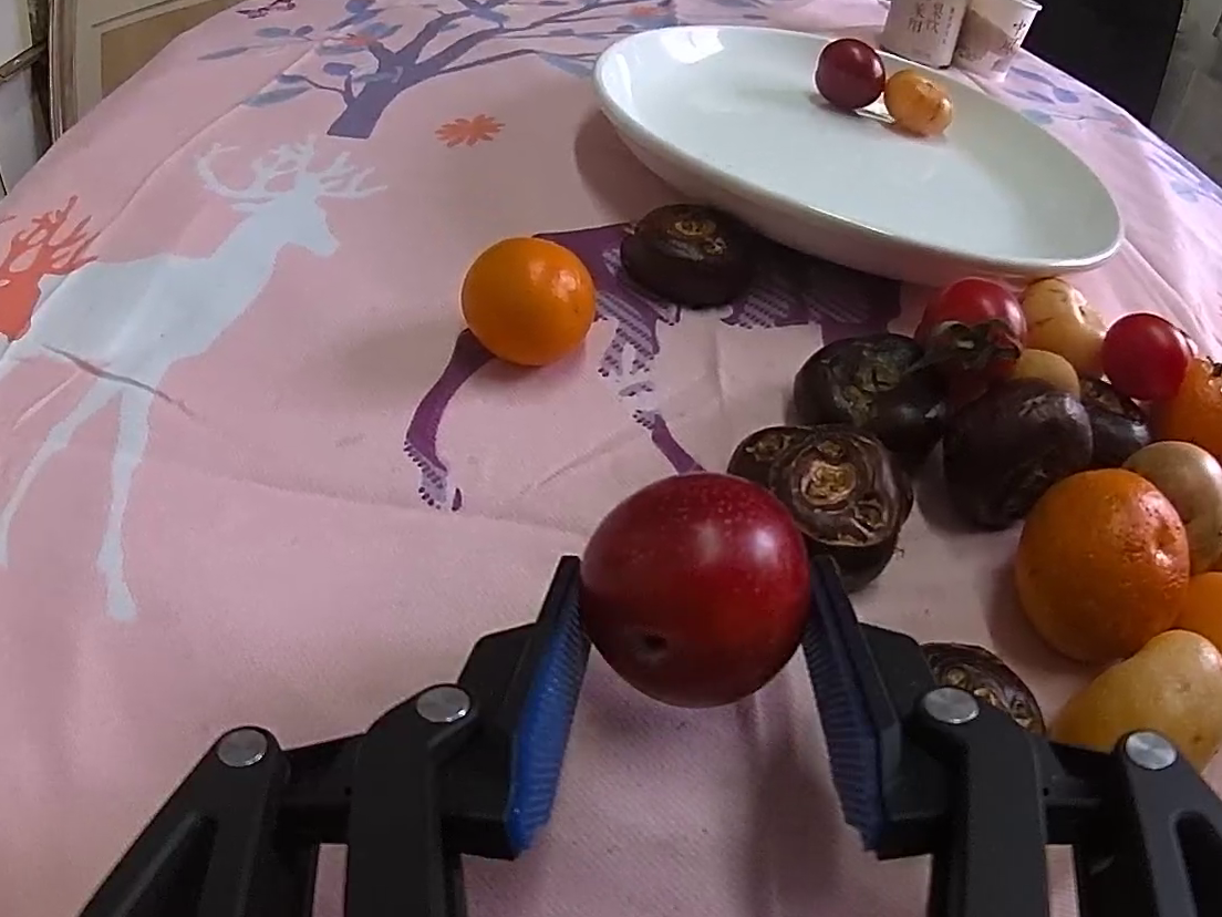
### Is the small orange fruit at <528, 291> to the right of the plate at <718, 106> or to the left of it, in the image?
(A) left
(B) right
(A) left

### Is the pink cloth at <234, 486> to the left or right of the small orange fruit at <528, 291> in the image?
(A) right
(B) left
(B) left

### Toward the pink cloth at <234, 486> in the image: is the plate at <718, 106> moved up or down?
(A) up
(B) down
(B) down

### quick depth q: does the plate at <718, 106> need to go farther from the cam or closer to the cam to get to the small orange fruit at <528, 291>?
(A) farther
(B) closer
(B) closer

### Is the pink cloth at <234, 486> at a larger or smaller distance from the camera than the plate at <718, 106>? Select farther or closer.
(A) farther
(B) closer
(B) closer

